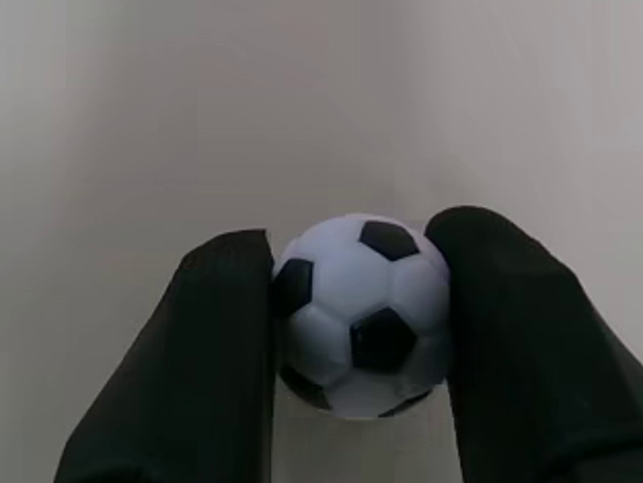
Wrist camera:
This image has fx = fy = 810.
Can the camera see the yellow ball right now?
nope

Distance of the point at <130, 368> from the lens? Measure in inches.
Somewhere near 2.7 in.

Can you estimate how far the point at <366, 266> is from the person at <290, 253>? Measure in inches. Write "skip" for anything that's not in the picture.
skip

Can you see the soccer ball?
yep

